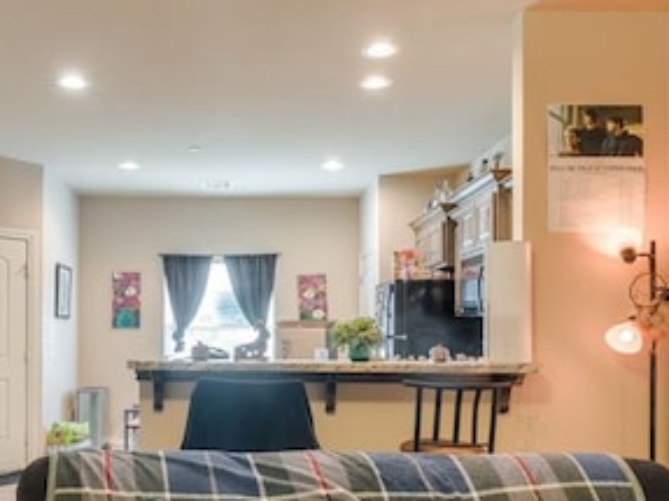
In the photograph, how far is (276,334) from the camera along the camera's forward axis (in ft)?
24.2

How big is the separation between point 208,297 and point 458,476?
5.69 meters

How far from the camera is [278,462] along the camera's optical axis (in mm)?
2028

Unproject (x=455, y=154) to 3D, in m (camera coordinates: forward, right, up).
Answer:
(6.17, 0.95, 0.76)

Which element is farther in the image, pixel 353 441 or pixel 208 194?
pixel 208 194

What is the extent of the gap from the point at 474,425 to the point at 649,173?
4.69ft

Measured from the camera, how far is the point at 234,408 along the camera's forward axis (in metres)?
2.76

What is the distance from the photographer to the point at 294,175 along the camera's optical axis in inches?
265

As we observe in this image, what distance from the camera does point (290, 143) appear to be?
5.63 metres

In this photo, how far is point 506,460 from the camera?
7.00 ft

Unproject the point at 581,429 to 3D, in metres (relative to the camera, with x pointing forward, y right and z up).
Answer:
(3.45, 1.13, -0.85)

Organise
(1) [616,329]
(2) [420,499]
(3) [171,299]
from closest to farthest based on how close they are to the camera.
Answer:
(2) [420,499] → (1) [616,329] → (3) [171,299]

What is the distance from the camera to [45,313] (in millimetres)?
5954

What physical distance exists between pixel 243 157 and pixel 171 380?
117 inches

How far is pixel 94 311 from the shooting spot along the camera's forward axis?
7.24 m

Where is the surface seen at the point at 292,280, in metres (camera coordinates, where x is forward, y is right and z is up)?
(7.55, -0.47, -0.33)

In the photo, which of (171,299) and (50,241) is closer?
(50,241)

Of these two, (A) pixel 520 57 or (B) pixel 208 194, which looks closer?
(A) pixel 520 57

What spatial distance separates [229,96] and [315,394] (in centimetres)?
204

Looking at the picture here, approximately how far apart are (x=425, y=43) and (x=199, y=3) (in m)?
1.20

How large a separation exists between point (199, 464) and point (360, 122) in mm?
3556

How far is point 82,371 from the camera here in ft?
23.4

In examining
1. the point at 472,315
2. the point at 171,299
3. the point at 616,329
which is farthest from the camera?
the point at 171,299
